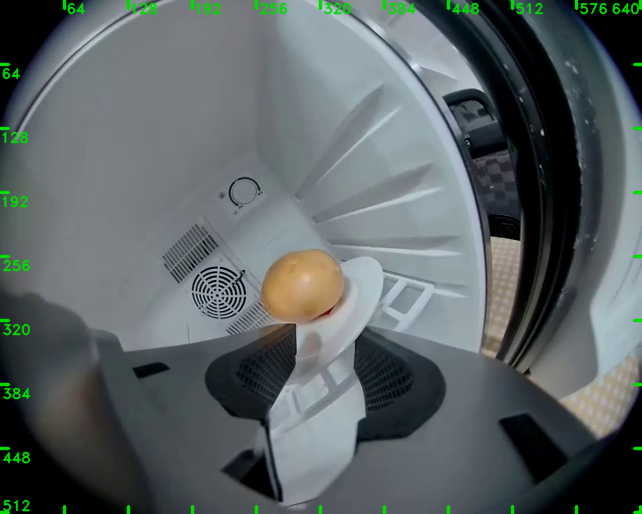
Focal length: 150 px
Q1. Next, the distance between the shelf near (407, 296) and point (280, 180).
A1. Around 218mm, point to point.

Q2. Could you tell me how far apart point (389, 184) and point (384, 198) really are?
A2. approx 12mm

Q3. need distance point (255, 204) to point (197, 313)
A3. That's roughly 192mm.

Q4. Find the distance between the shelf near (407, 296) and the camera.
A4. About 130mm from the camera.

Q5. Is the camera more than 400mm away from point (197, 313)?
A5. no

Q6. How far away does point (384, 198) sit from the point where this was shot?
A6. About 95mm from the camera.

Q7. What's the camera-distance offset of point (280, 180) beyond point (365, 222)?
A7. The gap is 73mm.

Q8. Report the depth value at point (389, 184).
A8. Maybe 84mm.

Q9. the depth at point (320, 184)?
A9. That's 141mm.

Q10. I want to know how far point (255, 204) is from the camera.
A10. I'd estimate 208mm.

